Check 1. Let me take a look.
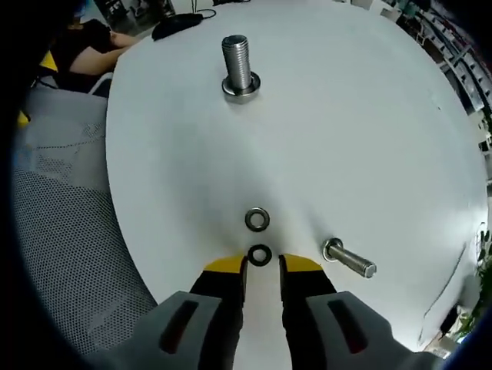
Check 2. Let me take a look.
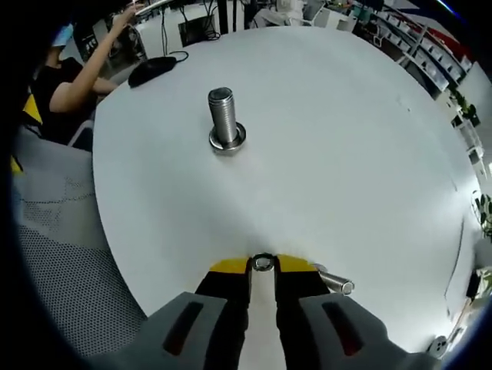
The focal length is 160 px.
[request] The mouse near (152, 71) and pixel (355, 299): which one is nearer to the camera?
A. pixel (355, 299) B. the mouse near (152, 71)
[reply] A.
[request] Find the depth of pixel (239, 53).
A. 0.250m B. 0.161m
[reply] A.
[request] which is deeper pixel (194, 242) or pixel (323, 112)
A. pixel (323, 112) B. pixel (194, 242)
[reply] A.
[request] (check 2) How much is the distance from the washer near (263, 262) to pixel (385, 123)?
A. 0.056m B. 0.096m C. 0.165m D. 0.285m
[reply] D.
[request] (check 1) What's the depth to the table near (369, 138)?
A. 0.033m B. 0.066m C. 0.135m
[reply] C.
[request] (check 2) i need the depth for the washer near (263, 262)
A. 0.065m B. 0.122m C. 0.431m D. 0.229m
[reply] B.
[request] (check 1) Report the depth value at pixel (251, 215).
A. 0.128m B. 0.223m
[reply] A.
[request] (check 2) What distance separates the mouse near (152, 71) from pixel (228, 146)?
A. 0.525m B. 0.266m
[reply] B.
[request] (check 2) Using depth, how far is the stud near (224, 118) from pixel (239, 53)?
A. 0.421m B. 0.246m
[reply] B.
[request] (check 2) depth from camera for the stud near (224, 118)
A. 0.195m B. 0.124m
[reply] B.
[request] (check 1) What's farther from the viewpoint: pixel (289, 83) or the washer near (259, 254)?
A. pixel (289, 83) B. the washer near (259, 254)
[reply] A.
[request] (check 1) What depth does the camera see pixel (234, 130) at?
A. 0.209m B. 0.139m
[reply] B.
